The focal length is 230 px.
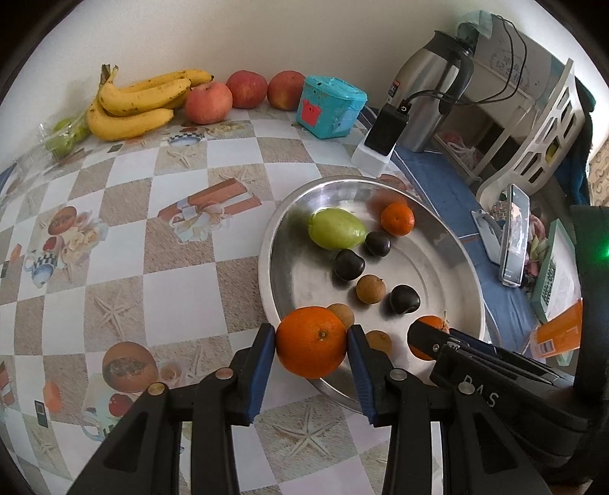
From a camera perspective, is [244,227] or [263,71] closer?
[244,227]

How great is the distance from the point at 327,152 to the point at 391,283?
20.4 centimetres

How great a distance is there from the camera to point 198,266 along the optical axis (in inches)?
7.13

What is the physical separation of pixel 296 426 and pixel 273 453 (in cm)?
2.9

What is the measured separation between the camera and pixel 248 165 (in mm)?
248

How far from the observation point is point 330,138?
0.328 m

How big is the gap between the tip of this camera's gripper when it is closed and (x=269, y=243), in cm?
7.3

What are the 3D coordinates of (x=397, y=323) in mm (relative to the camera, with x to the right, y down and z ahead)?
(84, 52, 204)

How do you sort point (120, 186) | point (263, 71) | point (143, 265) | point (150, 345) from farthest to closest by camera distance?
1. point (263, 71)
2. point (120, 186)
3. point (143, 265)
4. point (150, 345)

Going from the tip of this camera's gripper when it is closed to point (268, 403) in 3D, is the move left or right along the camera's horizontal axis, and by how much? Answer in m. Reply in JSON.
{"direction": "left", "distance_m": 0.029}

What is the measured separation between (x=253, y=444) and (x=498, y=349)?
0.190m

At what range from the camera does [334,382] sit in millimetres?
144

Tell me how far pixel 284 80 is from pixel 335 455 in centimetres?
49.2

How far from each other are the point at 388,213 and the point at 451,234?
0.281 ft

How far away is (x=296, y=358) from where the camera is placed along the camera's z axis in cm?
11.4

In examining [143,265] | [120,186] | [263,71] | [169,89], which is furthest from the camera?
[263,71]

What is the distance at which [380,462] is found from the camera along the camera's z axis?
0.136m

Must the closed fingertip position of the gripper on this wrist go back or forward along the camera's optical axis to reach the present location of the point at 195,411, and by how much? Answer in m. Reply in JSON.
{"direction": "back", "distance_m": 0.073}

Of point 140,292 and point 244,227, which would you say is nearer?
point 140,292

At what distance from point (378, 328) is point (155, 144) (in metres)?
0.347

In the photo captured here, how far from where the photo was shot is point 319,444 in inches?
5.44

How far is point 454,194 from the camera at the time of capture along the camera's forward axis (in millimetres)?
360

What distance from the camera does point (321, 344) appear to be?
113 millimetres

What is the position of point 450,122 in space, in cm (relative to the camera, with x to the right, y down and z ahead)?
(44.6, -45.9, 52.8)

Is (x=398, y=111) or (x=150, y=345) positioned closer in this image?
(x=150, y=345)

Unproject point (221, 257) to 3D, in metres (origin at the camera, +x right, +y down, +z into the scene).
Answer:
(-0.074, -0.009, 0.190)

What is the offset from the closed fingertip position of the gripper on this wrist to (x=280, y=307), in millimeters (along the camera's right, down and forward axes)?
(-19, -8, 28)
